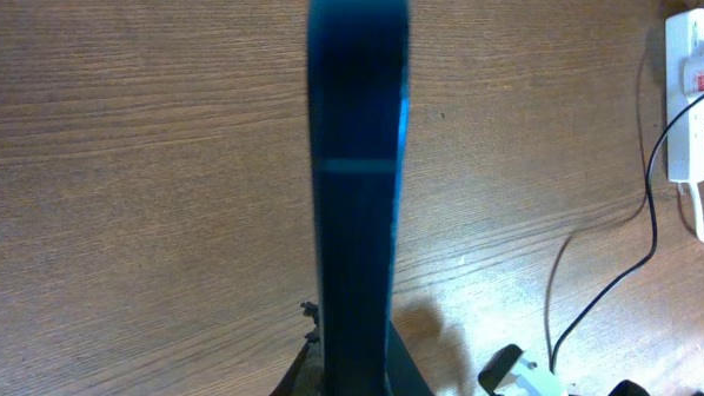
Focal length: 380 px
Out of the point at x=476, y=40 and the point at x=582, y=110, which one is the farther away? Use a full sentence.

Between the point at x=476, y=40 and the point at x=582, y=110, the greater distance from the camera belongs to the point at x=582, y=110.

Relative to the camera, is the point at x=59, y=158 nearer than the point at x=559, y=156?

yes

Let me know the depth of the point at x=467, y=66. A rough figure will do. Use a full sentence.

The distance between the lens and the point at x=467, y=66 is 0.36 metres.

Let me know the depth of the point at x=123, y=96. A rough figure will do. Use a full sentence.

The image puts the point at x=123, y=96 at a depth of 0.25 metres.

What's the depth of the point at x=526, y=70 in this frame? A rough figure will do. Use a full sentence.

The point at x=526, y=70 has a depth from the camera of 0.38 metres.

